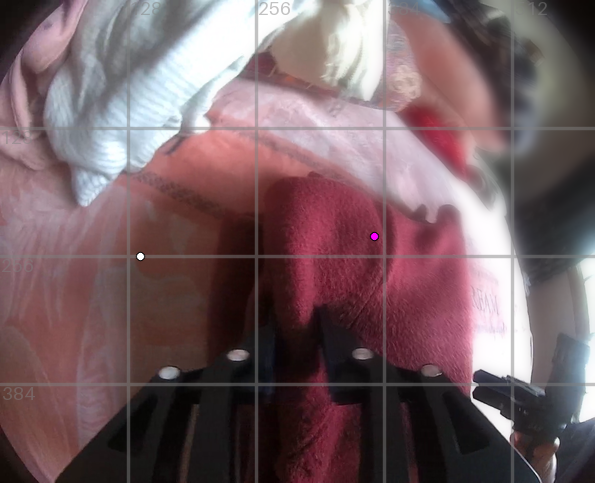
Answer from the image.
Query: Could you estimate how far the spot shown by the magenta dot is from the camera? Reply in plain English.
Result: That's 5.8 inches.
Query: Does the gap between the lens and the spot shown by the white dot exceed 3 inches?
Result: Yes
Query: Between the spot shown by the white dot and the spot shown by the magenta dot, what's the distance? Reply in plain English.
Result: Roughly 6.5 inches.
